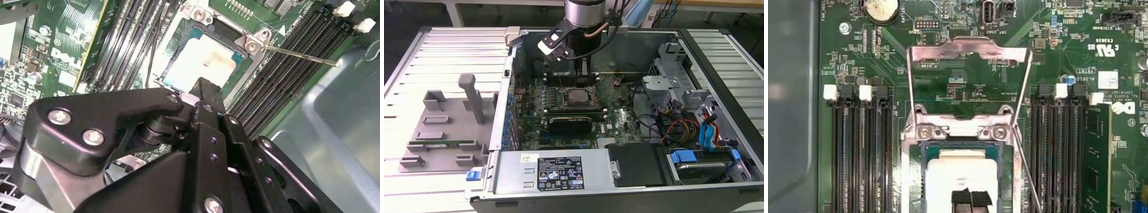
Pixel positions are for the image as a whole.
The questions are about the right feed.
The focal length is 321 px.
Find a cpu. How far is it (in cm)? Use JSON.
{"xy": [953, 179], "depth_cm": 19.5}
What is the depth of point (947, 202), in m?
0.191
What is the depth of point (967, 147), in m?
0.199
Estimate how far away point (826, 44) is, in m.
0.202
